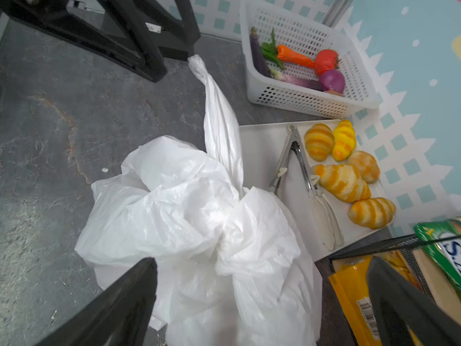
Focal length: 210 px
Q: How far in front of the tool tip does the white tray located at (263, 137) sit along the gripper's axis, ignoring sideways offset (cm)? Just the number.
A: 36.7
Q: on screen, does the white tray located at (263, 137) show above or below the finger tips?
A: above
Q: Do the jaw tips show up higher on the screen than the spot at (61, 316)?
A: yes
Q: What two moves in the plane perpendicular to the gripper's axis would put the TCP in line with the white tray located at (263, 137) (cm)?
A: right 0.9; down 9.9
